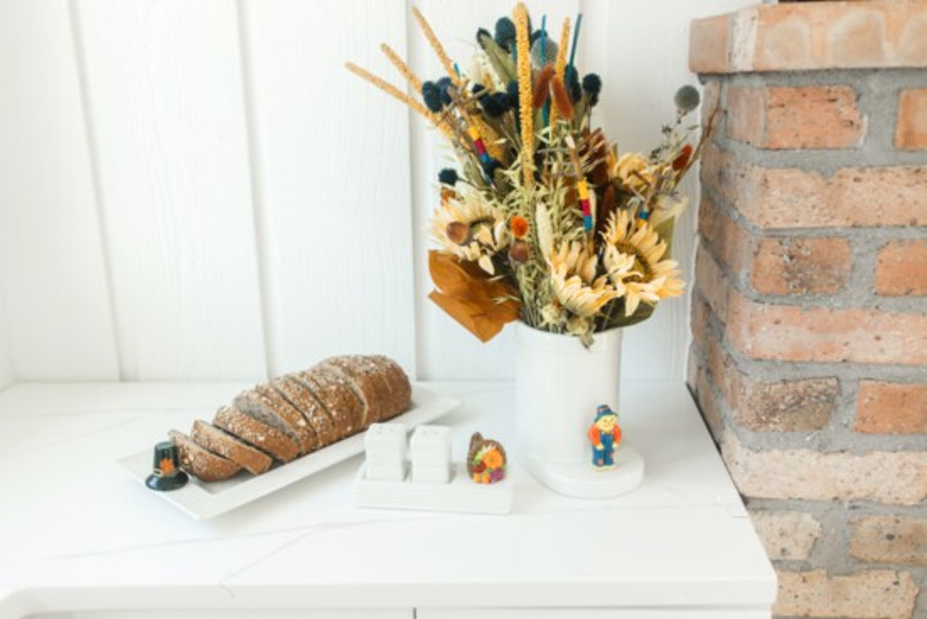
- true width of the colorful mini figurine at 604,437: 0.03 m
- straight-line distance the tall cylindrical vase at 568,412 to the white serving platter at 287,473: 0.32 m
- the white serving platter at 287,473 camera depth: 1.35 m
- the white salt shaker at 386,452 vs the tall cylindrical vase at 568,412 (larger): The tall cylindrical vase
- the white salt shaker at 386,452 width, estimated: 0.04 m
